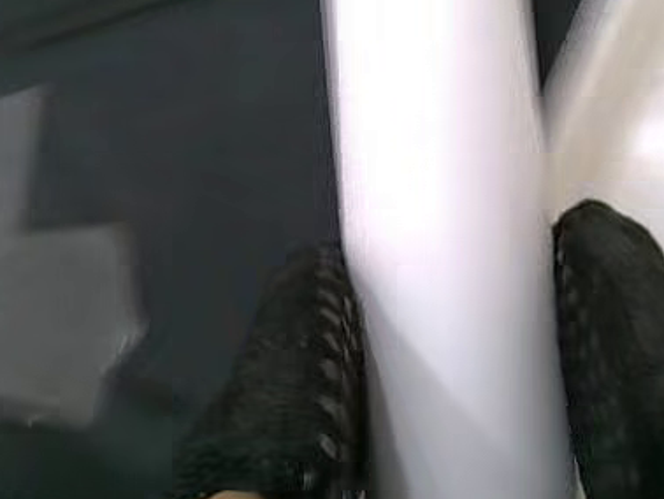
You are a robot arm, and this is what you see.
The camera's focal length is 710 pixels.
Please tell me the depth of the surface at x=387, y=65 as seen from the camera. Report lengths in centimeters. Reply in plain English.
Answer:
Around 9.2 cm.
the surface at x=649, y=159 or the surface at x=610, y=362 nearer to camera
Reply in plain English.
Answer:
The surface at x=610, y=362 sits closer.
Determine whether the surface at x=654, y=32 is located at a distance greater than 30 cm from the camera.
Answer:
No
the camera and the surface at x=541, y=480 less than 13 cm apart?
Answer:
Yes
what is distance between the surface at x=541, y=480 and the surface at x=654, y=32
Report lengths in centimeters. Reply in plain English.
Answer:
Close to 8.1 cm.
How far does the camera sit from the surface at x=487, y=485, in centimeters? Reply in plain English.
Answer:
Approximately 7.5 cm.
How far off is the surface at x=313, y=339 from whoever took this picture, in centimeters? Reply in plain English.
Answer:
The camera is 7.2 cm from the surface at x=313, y=339.
